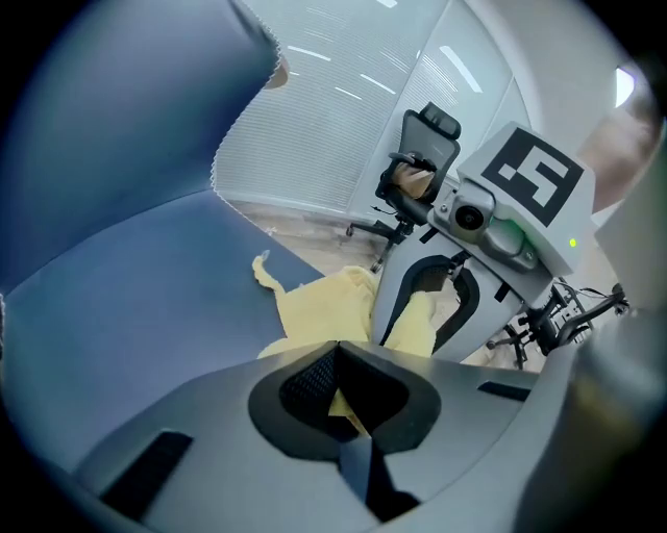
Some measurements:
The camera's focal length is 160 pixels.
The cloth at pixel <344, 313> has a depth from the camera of 11.1 centimetres.
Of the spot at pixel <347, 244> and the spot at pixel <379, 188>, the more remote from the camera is the spot at pixel <347, 244>.
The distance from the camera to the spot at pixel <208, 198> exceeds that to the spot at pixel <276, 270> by 2.8 centimetres.
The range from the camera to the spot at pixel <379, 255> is 108.1 centimetres.
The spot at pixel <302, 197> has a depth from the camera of 110.8 centimetres.
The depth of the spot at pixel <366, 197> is 123.7 centimetres.
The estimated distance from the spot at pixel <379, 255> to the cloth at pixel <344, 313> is 102.5 centimetres.
